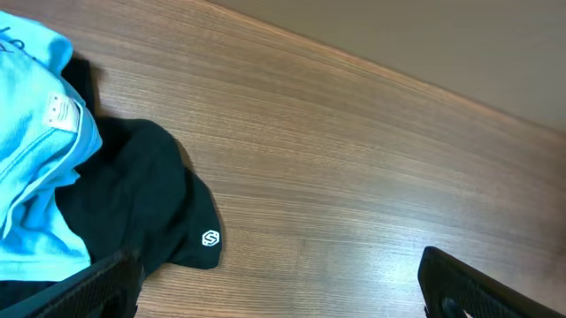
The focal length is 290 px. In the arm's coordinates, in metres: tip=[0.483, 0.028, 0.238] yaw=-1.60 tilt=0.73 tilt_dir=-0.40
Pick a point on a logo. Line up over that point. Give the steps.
Logo: at (210, 237)
Going straight down, the gripper lands at: (215, 233)
Gap right in the picture ≈ -0.005 m
Gap up in the picture ≈ -0.004 m
Picture right, in the arm's axes = (cos(yaw), sin(yaw)) = (cos(-1.60), sin(-1.60)) = (-0.029, -1.000)
Picture up, in the arm's axes = (-sin(yaw), cos(yaw)) = (1.000, -0.029)
Move = gap right · picture right + gap up · picture up = -0.005 · (-0.029, -1.000) + (-0.004) · (1.000, -0.029) = (-0.004, 0.005) m
Goal = tip + move = (0.483, 0.028) + (-0.004, 0.005) = (0.479, 0.033) m
Distance to move = √((-0.004)² + 0.005²) = 0.006 m
Already lined up (within 0.02 m)? 0.006 < 0.02, so yes
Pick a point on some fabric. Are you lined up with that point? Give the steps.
Fabric: at (49, 138)
Going straight down, the gripper lands at: (215, 233)
Gap right in the picture ≈ -0.138 m
Gap up in the picture ≈ 0.074 m
Picture right, in the arm's axes = (cos(yaw), sin(yaw)) = (cos(-1.60), sin(-1.60)) = (-0.029, -1.000)
Picture up, in the arm's axes = (-sin(yaw), cos(yaw)) = (1.000, -0.029)
Move = gap right · picture right + gap up · picture up = -0.138 · (-0.029, -1.000) + 0.074 · (1.000, -0.029) = (0.078, 0.136) m
Goal = tip + move = (0.483, 0.028) + (0.078, 0.136) = (0.561, 0.164) m
Distance to move = √(0.078² + 0.136²) = 0.157 m
Lined up (within 0.02 m)? 0.157 ≥ 0.02, so no
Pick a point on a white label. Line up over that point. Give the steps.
White label: at (62, 117)
Going straight down, the gripper lands at: (215, 233)
Gap right in the picture ≈ -0.131 m
Gap up in the picture ≈ 0.090 m
Picture right, in the arm's axes = (cos(yaw), sin(yaw)) = (cos(-1.60), sin(-1.60)) = (-0.029, -1.000)
Picture up, in the arm's axes = (-sin(yaw), cos(yaw)) = (1.000, -0.029)
Move = gap right · picture right + gap up · picture up = -0.131 · (-0.029, -1.000) + 0.090 · (1.000, -0.029) = (0.094, 0.128) m
Goal = tip + move = (0.483, 0.028) + (0.094, 0.128) = (0.577, 0.156) m
Distance to move = √(0.094² + 0.128²) = 0.159 m
Already lined up (within 0.02 m)? 0.159 ≥ 0.02, so no
